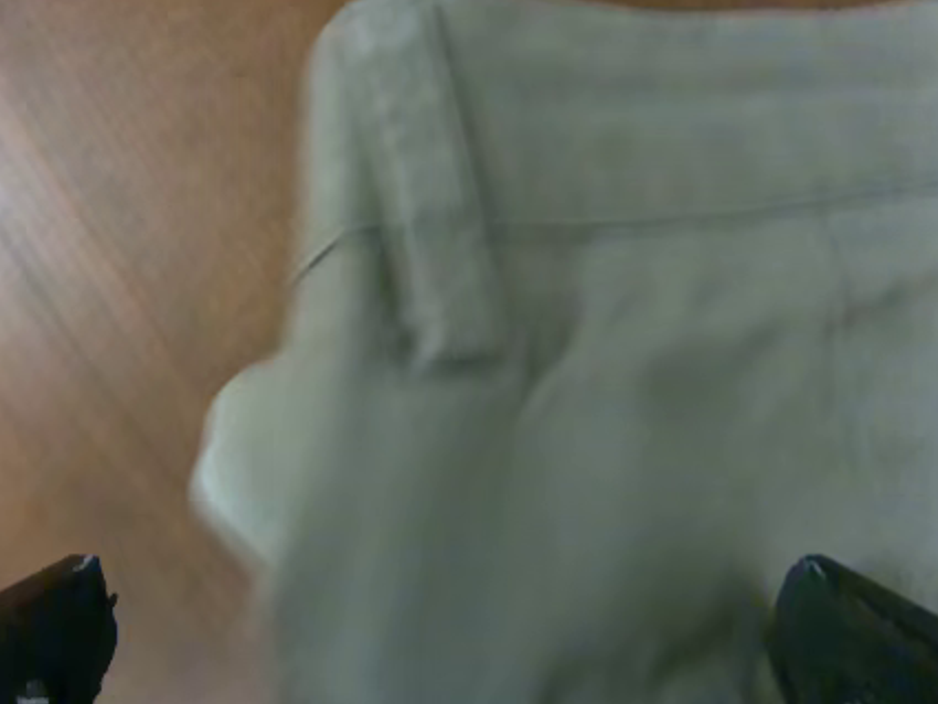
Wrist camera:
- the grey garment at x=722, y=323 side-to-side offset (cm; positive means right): +6
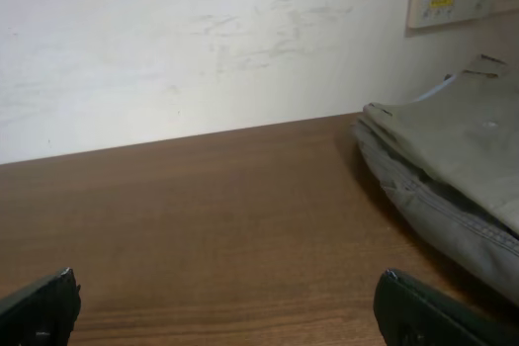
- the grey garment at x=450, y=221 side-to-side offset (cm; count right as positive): +20
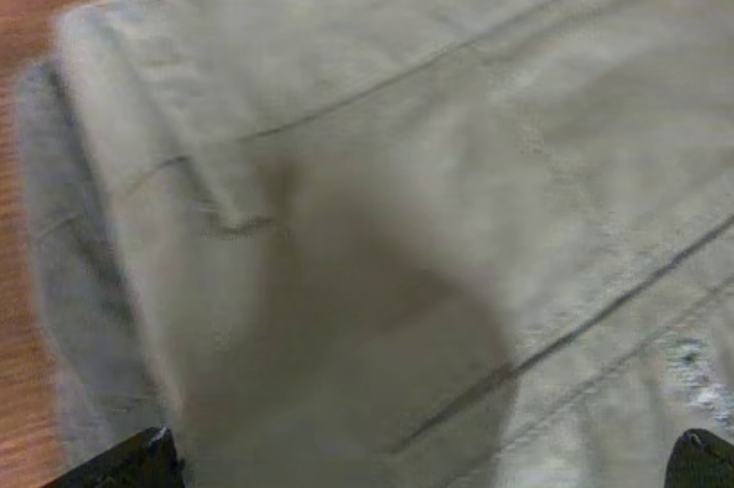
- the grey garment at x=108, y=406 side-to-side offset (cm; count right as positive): -8
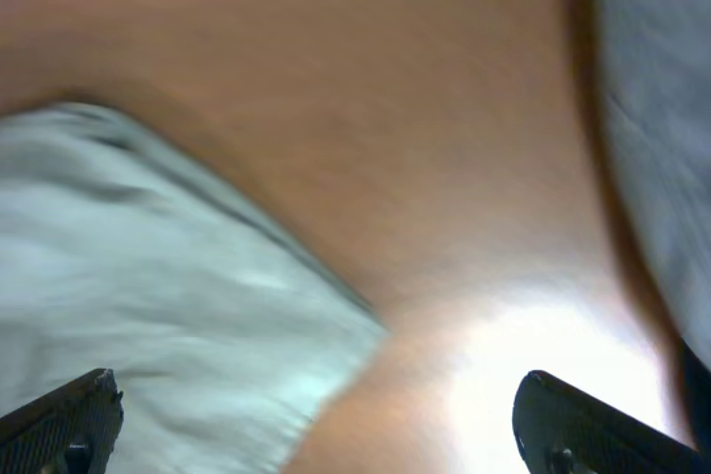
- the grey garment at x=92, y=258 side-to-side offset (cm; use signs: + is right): -18
